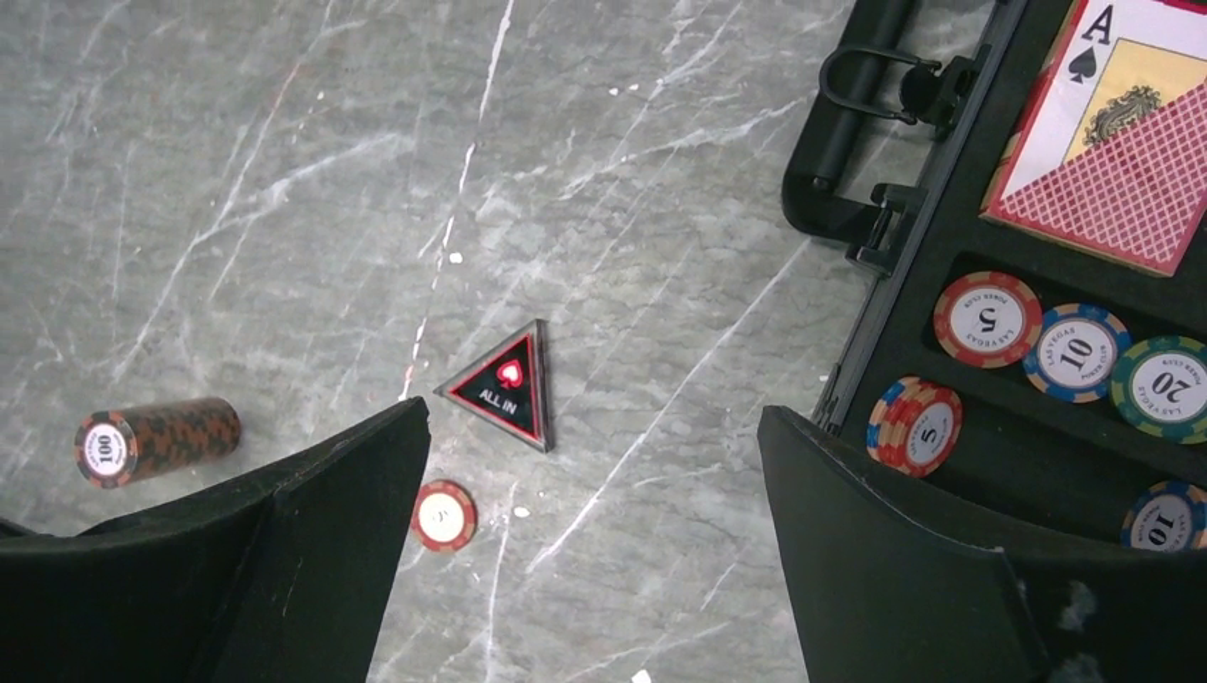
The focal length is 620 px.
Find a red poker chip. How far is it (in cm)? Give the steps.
Pixel: (441, 520)
Edge pixels: (444, 480), (444, 551)
Span in the image = 551 - 480 = 71 px
Physical span ≈ 4.0 cm
Depth = focal length × physical span / span in the image = 620 × 4.0 / 71 = 34.9 cm
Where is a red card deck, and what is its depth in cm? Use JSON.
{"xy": [1099, 181], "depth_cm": 21.9}
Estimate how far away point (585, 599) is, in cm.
32.7
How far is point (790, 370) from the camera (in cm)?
30.3
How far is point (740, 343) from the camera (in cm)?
30.8
